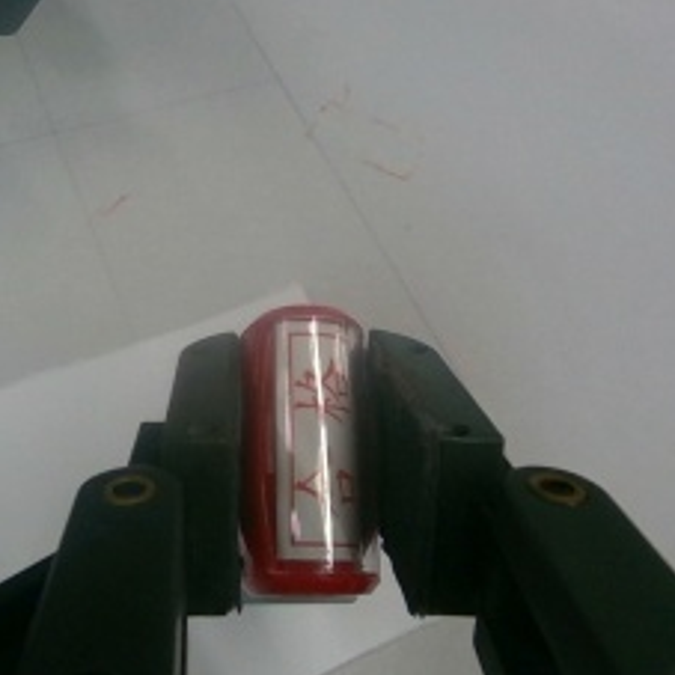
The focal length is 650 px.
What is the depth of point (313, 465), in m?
0.089
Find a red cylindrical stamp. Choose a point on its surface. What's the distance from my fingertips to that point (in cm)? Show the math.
Where the fingertips would meet: at (296, 387), depth ≈ 11.2 cm
Red cylindrical stamp: at (310, 542), depth ≈ 8.5 cm
Forward = object depth - fingertip depth = 8.5 - 11.2 = -2.7 cm
Right of the fingertips ≈ 0.0 cm
Down from the fingertips ≈ 1.9 cm
Distance = √(forward² + right² + down²) = √((-2.7)² + 0.0² + 1.9²) = 3.3 cm
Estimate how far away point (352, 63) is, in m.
0.269
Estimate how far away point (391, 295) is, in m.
0.218
